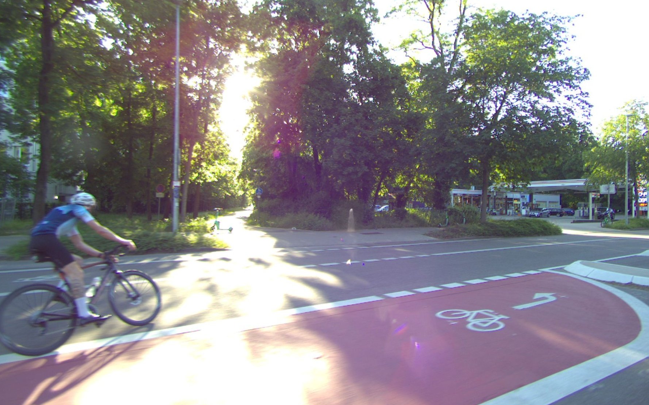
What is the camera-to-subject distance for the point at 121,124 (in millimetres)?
28551

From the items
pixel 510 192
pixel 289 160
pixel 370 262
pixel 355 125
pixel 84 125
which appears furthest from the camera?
pixel 510 192

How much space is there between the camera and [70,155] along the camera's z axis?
26.0 meters

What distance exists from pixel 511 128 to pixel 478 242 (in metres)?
6.04

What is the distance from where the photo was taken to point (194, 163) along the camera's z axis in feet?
93.8

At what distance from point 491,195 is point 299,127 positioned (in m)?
49.1

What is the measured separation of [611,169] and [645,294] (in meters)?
30.1

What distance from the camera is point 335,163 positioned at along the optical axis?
21.1m

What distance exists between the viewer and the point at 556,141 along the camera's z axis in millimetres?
16661

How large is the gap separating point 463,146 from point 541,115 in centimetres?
333

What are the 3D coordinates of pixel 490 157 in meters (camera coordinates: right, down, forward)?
(9.38, -2.45, 20.50)

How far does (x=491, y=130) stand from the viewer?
16495 millimetres

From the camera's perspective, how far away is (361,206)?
72.9 feet

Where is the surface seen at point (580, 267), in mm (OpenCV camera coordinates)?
(5484, 1330, 7838)

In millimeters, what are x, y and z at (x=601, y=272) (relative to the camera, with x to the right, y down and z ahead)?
(5602, 1355, 7396)

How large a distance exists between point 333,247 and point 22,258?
31.0 ft

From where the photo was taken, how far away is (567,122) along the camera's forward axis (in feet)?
51.9

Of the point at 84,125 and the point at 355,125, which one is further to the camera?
the point at 84,125

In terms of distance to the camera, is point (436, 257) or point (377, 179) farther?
point (377, 179)

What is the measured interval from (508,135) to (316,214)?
1105 centimetres

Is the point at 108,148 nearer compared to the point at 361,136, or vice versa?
the point at 361,136

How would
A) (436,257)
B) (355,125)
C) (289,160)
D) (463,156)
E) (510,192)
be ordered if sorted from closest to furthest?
1. (436,257)
2. (463,156)
3. (355,125)
4. (289,160)
5. (510,192)

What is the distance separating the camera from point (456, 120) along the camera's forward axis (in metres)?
17.3
